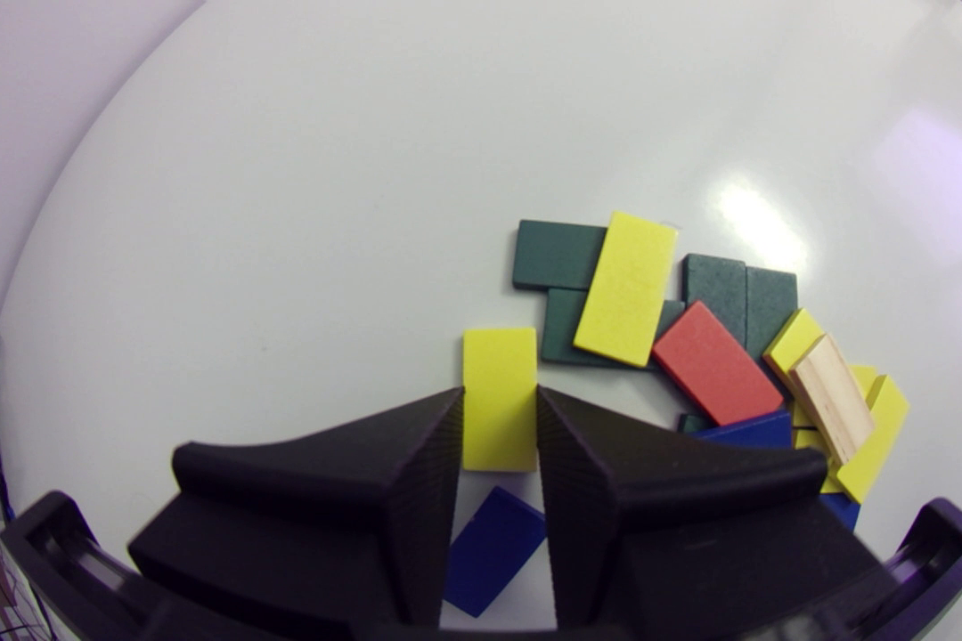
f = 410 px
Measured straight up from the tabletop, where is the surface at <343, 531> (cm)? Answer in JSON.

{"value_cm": 7.5}

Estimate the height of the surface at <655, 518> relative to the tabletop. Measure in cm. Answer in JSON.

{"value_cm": 7.1}

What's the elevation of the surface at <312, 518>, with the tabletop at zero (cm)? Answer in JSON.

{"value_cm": 7.7}

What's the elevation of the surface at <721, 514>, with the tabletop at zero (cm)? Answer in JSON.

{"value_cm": 7.0}

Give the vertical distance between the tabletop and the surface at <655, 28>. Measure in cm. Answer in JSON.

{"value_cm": 0.0}

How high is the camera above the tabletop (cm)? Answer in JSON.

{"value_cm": 12.0}

